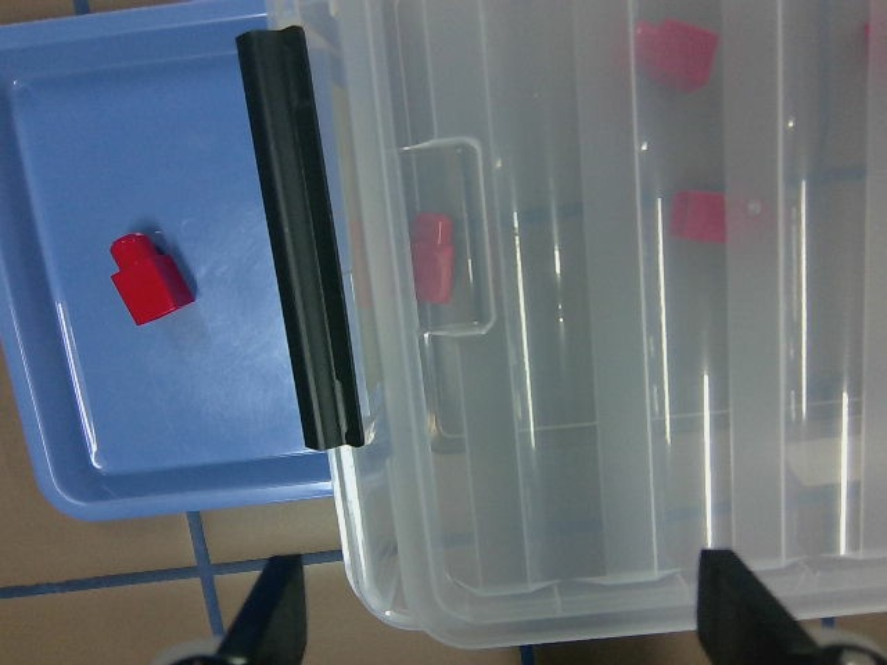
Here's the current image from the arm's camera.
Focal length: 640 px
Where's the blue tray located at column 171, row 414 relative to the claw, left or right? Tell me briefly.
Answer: Left, judging by the image.
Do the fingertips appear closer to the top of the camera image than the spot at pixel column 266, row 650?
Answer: Yes.
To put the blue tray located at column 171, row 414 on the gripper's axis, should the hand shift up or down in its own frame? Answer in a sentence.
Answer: Shift down.
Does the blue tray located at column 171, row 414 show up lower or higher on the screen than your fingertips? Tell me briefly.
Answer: In the picture, the blue tray located at column 171, row 414 appears higher than the fingertips.
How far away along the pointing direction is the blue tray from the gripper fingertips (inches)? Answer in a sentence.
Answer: The blue tray is 11.8 inches ahead.
